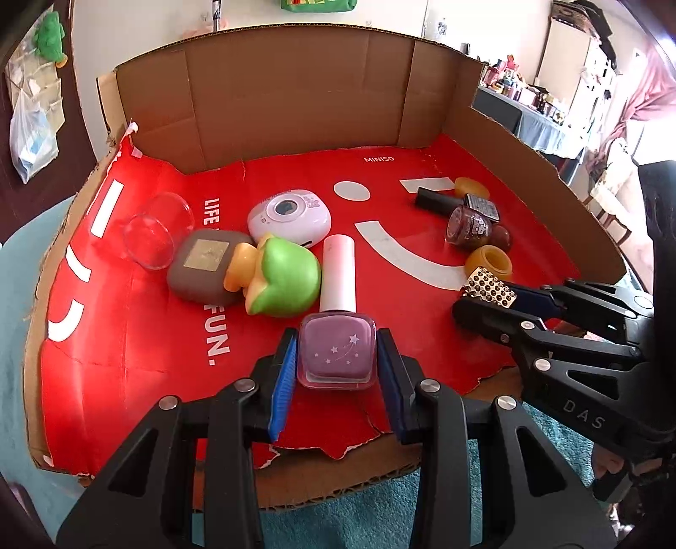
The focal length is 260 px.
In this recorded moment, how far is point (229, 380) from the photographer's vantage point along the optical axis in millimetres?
114

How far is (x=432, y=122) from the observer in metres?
0.262

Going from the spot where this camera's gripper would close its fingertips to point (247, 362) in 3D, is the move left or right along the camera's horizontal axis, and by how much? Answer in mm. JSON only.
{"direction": "left", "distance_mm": 44}

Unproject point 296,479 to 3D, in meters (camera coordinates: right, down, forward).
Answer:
(-0.013, 0.072, 0.068)

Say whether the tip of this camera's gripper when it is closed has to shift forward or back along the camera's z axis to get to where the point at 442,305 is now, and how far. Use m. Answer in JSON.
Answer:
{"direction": "forward", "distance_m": 0.021}

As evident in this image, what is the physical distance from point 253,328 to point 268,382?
57 mm

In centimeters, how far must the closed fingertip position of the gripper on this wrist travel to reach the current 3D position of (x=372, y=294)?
3.7

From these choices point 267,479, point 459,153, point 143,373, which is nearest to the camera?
point 267,479

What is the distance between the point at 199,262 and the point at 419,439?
0.135 meters

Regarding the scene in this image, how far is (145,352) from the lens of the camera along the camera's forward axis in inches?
4.17

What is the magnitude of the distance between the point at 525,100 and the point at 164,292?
2.050 metres

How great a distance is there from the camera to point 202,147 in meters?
0.208

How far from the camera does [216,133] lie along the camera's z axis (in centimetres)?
20.3

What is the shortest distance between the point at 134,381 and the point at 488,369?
19.0 cm

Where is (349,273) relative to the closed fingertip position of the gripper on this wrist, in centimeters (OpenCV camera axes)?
(0.7, -3.3, 0.3)

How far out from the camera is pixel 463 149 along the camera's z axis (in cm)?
25.6

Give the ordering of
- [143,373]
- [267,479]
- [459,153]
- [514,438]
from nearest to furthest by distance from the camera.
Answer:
[514,438] < [267,479] < [143,373] < [459,153]

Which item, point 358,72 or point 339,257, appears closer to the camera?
point 339,257

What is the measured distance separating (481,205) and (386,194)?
85 millimetres

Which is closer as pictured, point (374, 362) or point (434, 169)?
point (374, 362)

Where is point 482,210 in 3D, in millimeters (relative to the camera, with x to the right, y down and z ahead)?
(122, -49, 188)

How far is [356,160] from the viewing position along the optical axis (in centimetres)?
25.4

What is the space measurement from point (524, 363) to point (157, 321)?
7.28 inches

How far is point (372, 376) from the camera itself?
0.104m

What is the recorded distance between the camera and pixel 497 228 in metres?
0.173

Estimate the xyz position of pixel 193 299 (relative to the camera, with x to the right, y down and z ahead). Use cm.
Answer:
(-8.0, 1.7, 13.1)

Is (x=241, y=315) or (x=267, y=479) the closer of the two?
(x=267, y=479)
